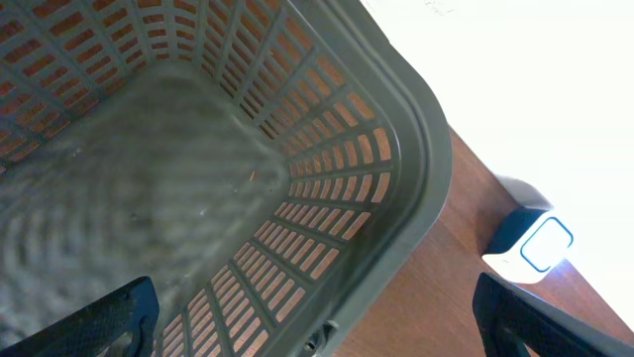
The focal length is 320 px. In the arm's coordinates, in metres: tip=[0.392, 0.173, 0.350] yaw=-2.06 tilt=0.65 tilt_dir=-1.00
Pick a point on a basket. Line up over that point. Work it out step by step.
Basket: pixel (241, 177)
Going straight down, the gripper lands at: (224, 229)
Error right in the picture ~ 0.018 m
Error up in the picture ~ 0.068 m
Picture right, in the arm's axes = (cos(yaw), sin(yaw)) = (cos(-2.06), sin(-2.06)) = (-0.470, -0.883)
Picture up, in the arm's axes = (-sin(yaw), cos(yaw)) = (0.883, -0.470)
Move = error right * picture right + error up * picture up = 0.018 * (-0.470, -0.883) + 0.068 * (0.883, -0.470) = (0.052, -0.048) m
New position = tip + move = (0.392, 0.173) + (0.052, -0.048) = (0.444, 0.125) m
Distance to move = sqrt(0.052**2 + (-0.048)**2) = 0.071 m
Already lined up (within 0.02 m)? 0.071 >= 0.02, so no
